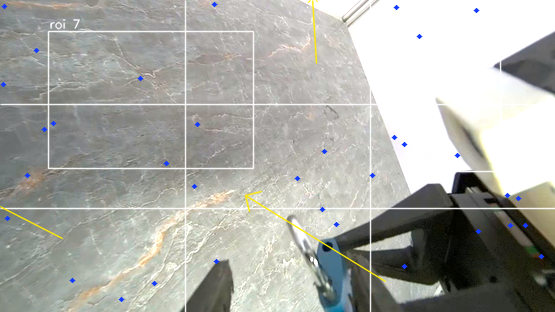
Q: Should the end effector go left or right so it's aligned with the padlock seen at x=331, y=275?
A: right
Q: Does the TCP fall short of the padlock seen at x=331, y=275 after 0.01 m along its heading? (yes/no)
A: Yes
